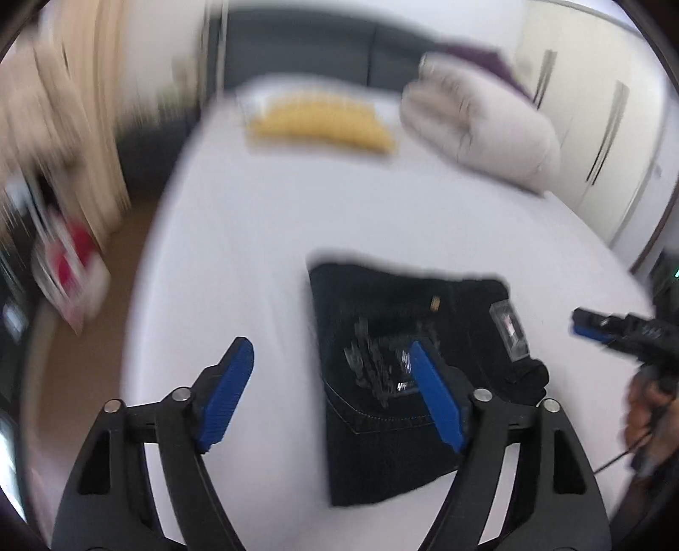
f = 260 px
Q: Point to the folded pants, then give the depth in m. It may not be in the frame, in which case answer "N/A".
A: [395, 424], 0.189 metres
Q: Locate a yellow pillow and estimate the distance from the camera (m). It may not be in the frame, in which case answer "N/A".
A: [318, 125], 0.637 metres
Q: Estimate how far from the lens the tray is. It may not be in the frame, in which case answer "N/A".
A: N/A
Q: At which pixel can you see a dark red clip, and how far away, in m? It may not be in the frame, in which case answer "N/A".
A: N/A
